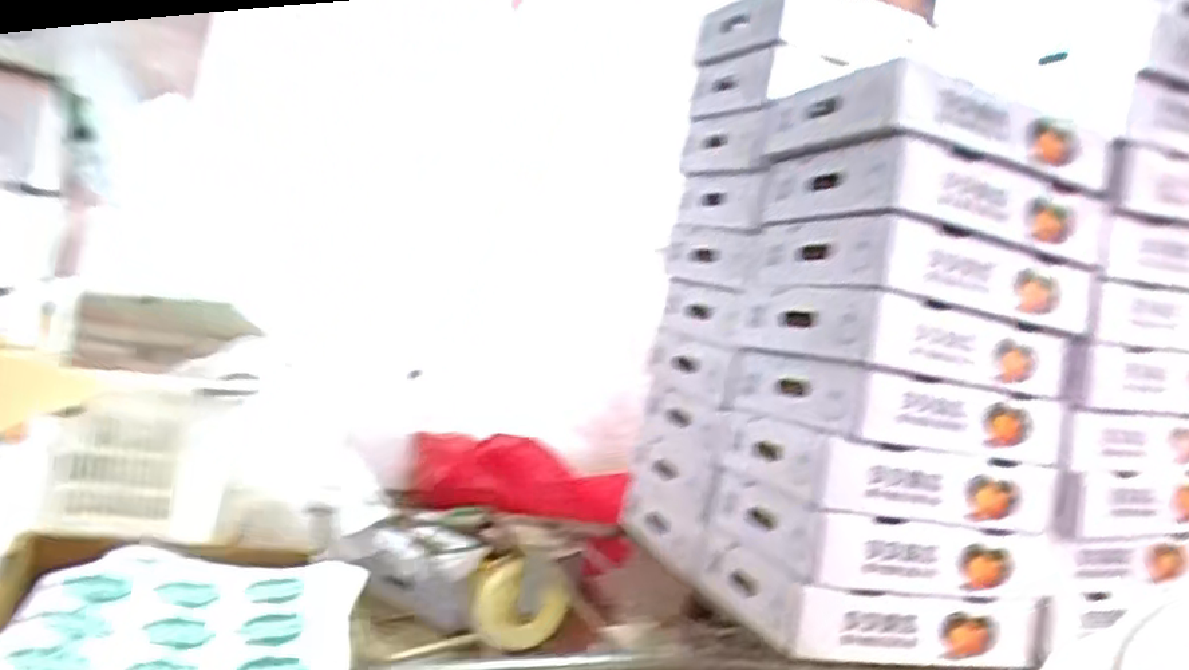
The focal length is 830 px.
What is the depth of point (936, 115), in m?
1.04
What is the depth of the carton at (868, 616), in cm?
110.1
